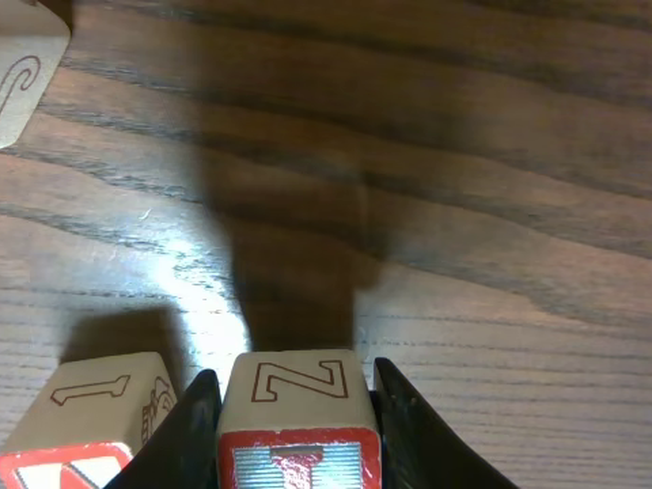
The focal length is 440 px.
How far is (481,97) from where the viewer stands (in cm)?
9.7

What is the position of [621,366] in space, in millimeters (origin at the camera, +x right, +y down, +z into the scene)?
(82, 34, 130)

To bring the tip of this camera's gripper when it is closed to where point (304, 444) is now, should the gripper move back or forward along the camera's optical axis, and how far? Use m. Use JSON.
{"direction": "back", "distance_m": 0.017}

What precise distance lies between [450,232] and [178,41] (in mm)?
74

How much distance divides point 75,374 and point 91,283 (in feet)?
0.080

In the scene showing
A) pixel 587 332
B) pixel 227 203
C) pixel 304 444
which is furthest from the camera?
pixel 587 332

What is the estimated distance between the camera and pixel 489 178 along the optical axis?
0.104 meters

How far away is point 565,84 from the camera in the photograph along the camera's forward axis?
0.098 m

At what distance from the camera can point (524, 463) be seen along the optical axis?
14.3 centimetres

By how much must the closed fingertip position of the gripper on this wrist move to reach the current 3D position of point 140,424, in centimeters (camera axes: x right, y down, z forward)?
(-3.2, 0.6, 0.0)

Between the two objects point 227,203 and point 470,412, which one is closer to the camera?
point 227,203

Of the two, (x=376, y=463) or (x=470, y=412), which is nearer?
(x=376, y=463)

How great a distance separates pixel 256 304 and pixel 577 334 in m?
0.087

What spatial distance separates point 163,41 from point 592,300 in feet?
0.397

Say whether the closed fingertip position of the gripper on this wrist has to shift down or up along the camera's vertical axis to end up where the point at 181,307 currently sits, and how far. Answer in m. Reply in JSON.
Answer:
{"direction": "up", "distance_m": 0.018}

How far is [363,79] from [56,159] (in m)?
0.069

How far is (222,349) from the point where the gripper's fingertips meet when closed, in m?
0.029

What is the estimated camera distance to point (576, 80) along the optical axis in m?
0.098

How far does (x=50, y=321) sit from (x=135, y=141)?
0.053 metres

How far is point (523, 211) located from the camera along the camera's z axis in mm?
109

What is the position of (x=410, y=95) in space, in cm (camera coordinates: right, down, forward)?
(1.8, -3.2, 9.5)

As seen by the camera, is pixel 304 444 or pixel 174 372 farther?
pixel 174 372

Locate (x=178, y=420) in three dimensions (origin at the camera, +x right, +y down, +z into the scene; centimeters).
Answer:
(-2.4, 2.9, 6.9)

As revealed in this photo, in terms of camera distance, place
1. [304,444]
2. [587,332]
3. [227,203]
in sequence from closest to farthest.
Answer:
[304,444] → [227,203] → [587,332]

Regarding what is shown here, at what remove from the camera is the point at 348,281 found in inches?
4.37

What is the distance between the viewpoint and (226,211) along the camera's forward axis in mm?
101

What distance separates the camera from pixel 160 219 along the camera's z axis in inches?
3.93
